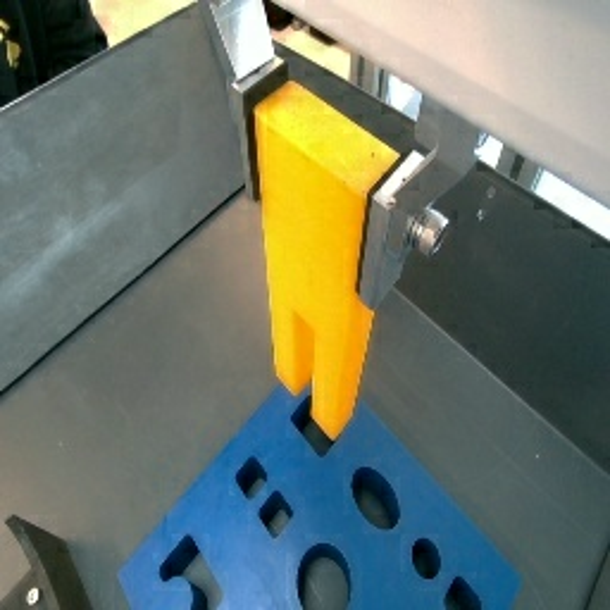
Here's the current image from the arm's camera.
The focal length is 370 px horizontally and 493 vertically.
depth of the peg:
15.8 centimetres.
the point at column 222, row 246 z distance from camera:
52.6 centimetres.
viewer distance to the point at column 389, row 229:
10.8 centimetres.
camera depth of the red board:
No red board in this image.
